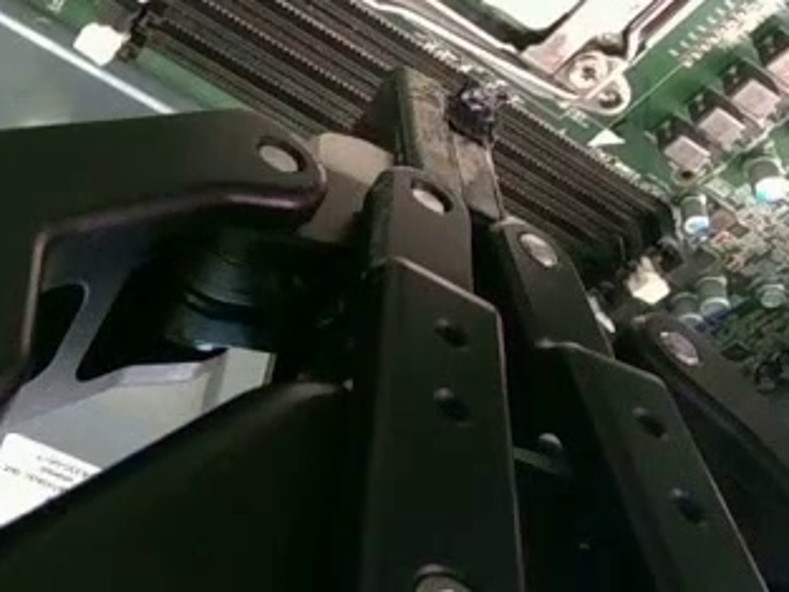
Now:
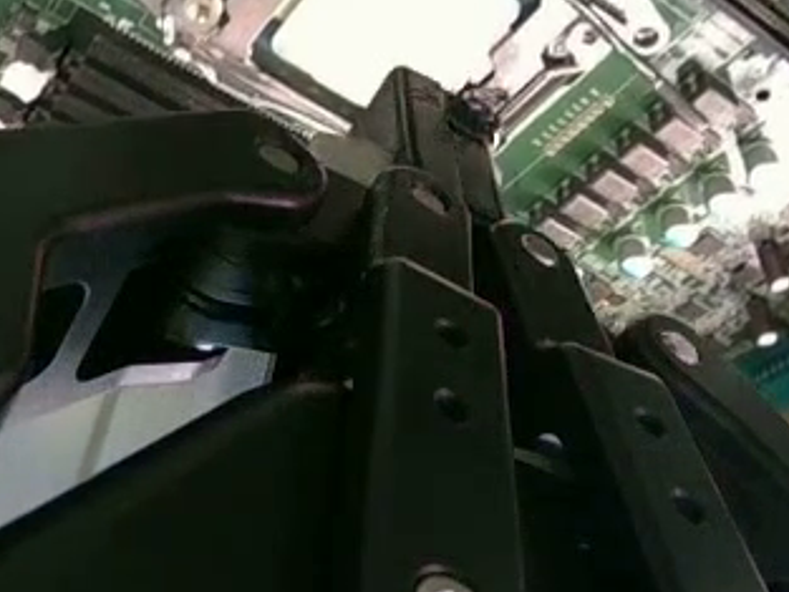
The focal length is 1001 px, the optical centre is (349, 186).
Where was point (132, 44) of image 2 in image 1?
out of view
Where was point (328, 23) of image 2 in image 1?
out of view
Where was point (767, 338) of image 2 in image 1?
out of view
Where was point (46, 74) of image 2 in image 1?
out of view
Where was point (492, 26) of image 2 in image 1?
out of view
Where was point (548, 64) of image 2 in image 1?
out of view
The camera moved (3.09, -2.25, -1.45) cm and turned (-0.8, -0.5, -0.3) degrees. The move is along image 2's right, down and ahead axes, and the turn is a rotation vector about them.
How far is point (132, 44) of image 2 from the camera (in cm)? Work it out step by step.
In image 1: out of view, so can't triangulate
Depth by eye: about 23.1 cm
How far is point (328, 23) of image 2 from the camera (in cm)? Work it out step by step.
In image 1: out of view, so can't triangulate
Depth by eye: about 21.2 cm
